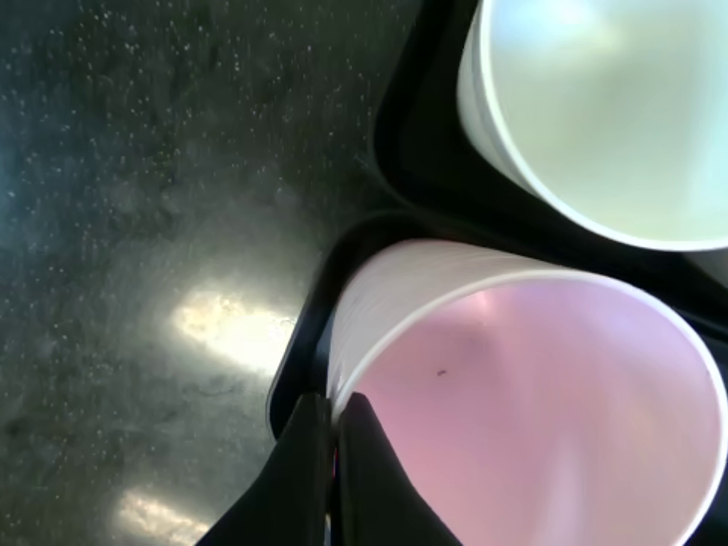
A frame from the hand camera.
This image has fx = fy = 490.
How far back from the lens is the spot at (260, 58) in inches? 6.7 inches.
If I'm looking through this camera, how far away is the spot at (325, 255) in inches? 7.2 inches.
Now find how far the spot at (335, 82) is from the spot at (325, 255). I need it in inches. 2.4 inches.
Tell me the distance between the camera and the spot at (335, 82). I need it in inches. 6.8 inches.
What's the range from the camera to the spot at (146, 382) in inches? 7.6 inches.
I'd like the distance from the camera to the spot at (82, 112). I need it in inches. 6.8 inches.
